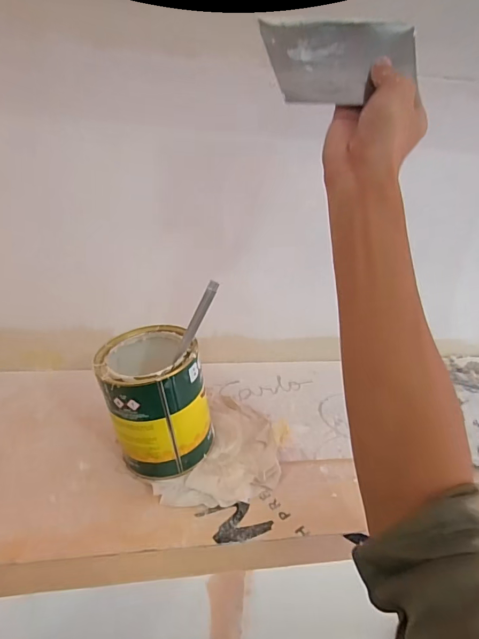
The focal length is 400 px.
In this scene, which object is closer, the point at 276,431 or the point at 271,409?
the point at 276,431

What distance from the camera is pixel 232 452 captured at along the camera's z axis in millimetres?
453

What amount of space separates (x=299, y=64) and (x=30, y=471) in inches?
18.62

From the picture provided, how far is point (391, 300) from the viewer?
0.29 meters

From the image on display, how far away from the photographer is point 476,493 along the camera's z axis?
0.856 feet

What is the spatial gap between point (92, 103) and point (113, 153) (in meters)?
0.06

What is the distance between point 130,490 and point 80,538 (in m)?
0.06

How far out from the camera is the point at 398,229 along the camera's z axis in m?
0.29

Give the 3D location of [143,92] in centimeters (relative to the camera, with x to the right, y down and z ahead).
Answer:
(-12.8, -30.2, 52.9)

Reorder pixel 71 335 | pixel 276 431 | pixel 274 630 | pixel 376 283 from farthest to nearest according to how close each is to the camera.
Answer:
pixel 274 630
pixel 71 335
pixel 276 431
pixel 376 283

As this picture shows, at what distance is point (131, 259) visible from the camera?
1.987 ft

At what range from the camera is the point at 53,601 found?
28.84 inches

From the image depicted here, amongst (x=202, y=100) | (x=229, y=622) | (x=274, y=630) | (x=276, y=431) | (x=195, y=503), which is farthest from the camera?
(x=274, y=630)

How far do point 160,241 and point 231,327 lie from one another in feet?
0.57

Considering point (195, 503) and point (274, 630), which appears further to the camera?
point (274, 630)

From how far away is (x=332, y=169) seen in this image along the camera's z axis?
308 millimetres

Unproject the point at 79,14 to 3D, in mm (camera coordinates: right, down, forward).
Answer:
(-194, -370, 482)

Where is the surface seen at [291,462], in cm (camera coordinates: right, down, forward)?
(6.0, 16.7, 46.4)

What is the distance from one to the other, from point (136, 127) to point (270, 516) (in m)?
0.51

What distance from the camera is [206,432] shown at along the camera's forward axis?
438mm

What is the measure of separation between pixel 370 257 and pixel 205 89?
38.6 cm

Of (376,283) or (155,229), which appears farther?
(155,229)

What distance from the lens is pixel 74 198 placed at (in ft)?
1.84
